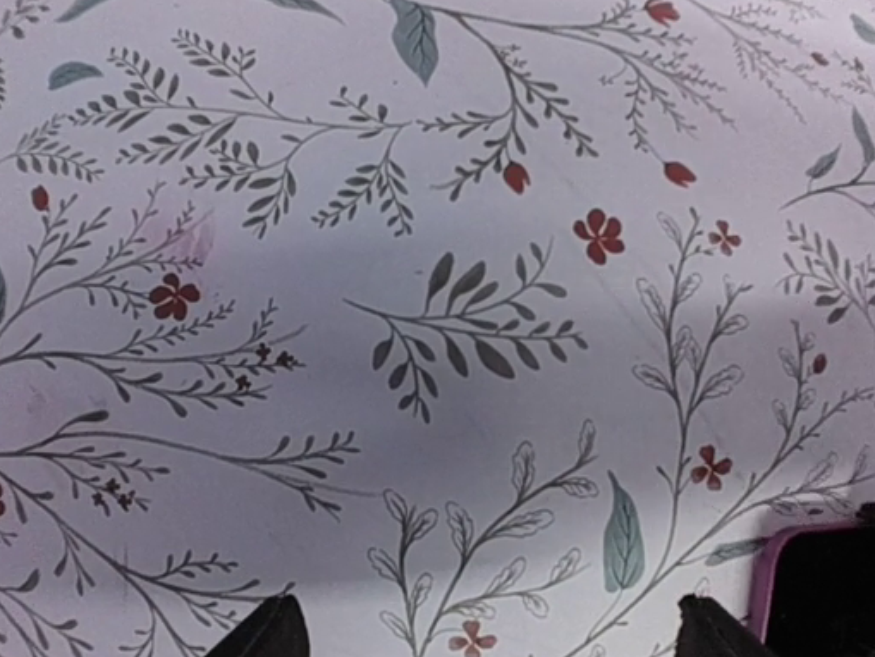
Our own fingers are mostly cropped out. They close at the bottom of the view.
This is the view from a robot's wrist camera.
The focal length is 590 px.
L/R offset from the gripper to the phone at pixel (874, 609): 135mm to the right
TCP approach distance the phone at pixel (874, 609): 40mm
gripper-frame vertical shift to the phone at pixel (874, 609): 68mm down
